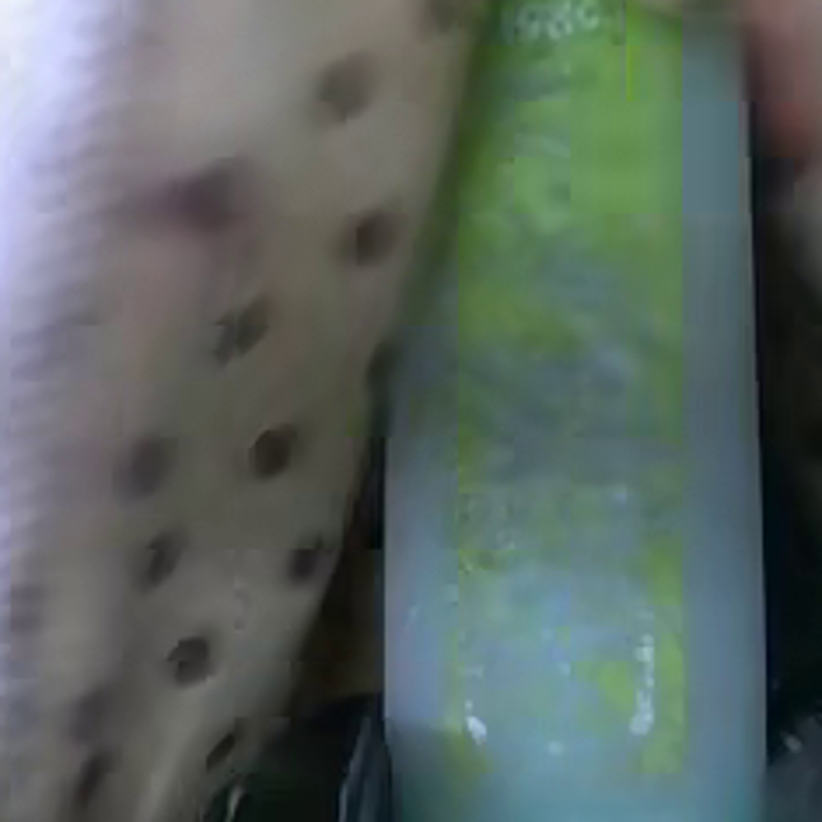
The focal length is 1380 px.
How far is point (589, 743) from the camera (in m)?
0.08
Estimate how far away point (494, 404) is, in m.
0.08
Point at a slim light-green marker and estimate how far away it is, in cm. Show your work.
Location: (568, 463)
Edges: (386, 693), (764, 692)
Size in pixels = sqrt((764 - 386)^2 + (693 - 692)^2) = 378 px
Real size ≈ 2.3 cm
Depth = focal length * real size / size in pixels = 1380 * 2.3 / 378 = 8.4 cm
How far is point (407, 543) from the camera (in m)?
0.08
